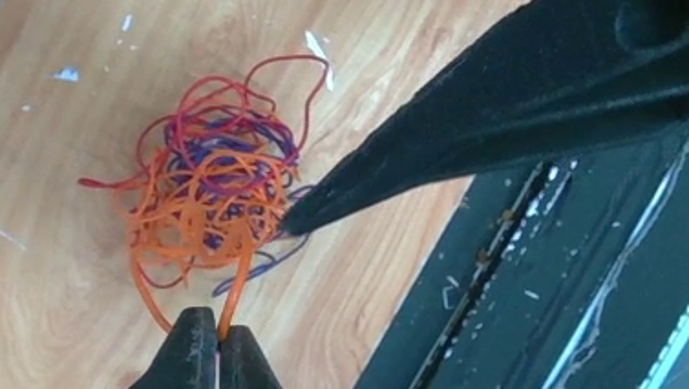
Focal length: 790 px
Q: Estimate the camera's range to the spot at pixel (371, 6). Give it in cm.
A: Depth: 44.7 cm.
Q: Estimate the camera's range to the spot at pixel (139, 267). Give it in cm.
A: Depth: 42.0 cm.
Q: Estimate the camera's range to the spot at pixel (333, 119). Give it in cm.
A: Depth: 44.7 cm.
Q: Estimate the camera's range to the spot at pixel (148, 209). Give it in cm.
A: Depth: 40.3 cm.
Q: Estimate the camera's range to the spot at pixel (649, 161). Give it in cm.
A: Depth: 49.3 cm.
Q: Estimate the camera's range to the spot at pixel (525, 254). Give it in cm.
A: Depth: 48.2 cm.
